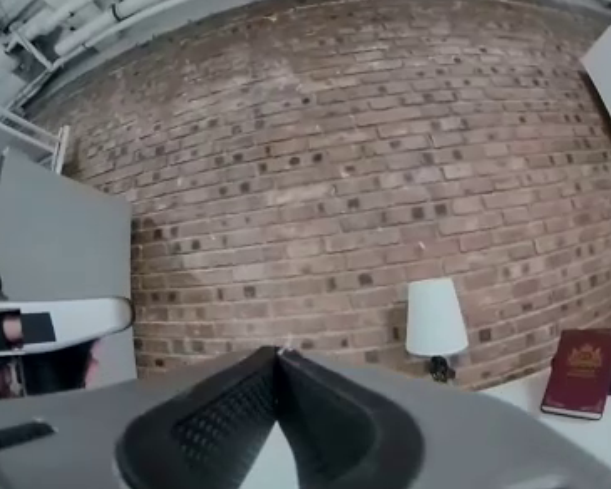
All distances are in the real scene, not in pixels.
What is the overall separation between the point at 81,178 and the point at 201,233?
791 millimetres

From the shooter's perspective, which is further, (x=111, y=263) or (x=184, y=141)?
(x=184, y=141)

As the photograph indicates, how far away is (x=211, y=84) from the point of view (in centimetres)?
90.1

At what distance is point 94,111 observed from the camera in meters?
0.98

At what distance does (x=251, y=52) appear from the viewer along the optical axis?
0.90m

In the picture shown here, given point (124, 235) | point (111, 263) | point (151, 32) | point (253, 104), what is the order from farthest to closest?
point (151, 32)
point (253, 104)
point (124, 235)
point (111, 263)

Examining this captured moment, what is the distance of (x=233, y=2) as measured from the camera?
3.131 ft

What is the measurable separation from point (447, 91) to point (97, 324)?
1131 mm

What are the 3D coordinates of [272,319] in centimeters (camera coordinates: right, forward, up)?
(-10.2, 77.6, -23.5)

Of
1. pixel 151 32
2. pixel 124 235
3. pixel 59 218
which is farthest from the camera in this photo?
pixel 151 32

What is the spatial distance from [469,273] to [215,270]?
81.8cm

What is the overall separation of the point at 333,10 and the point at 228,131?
77.3cm

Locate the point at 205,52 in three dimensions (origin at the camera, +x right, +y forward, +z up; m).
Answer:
(-0.455, 0.931, 0.898)

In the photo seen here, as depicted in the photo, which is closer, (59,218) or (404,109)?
(59,218)

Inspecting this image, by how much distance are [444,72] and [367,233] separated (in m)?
0.72

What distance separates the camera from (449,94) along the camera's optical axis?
792mm

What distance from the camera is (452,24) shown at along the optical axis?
820 millimetres

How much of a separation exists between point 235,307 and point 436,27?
4.601 ft

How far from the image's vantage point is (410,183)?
777mm

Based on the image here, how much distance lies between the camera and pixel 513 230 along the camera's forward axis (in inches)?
28.54

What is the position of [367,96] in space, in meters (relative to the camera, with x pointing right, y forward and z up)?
(0.235, 0.822, 0.531)

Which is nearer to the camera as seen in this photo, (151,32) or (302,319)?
(302,319)

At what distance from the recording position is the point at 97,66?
103.8 centimetres
